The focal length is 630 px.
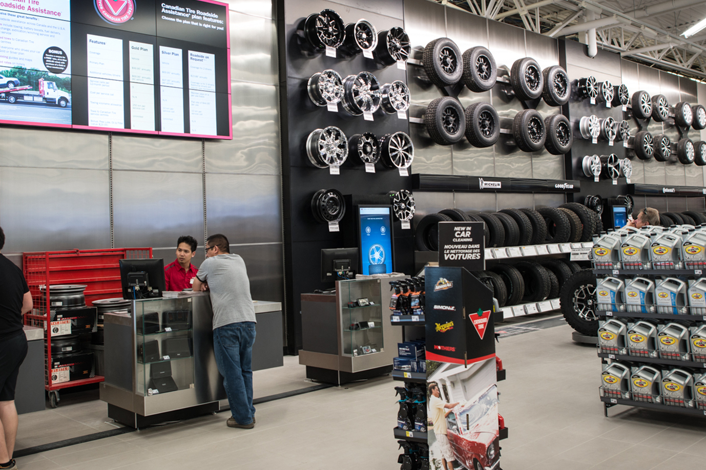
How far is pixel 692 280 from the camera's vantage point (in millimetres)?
4500

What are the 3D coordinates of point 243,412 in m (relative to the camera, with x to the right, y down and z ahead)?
(-0.85, 1.37, 4.91)

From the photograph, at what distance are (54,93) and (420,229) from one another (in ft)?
17.0

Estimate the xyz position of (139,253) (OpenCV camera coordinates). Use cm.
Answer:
(-228, 19, 668)

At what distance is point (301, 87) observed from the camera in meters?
7.99

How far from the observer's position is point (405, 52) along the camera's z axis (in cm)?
912

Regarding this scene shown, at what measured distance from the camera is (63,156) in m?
6.19

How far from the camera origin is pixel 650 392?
4613mm

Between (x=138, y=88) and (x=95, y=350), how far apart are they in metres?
2.76

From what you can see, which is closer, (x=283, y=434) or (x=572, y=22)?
(x=283, y=434)

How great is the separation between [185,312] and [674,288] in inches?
146

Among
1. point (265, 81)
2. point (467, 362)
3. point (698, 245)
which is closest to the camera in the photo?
point (467, 362)

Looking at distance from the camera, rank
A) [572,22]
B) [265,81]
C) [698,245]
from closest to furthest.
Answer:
1. [698,245]
2. [265,81]
3. [572,22]

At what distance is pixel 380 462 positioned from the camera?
4051 millimetres

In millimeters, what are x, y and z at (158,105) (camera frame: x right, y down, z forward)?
(-2146, -1428, 6812)

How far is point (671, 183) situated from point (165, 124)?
1313cm

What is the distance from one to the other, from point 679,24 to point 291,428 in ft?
51.5

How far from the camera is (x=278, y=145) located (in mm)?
7903

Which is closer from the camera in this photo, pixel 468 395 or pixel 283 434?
pixel 468 395

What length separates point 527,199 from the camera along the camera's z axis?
457 inches

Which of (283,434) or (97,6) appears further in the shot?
(97,6)

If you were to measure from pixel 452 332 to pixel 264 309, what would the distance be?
3.02m

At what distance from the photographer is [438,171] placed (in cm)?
989
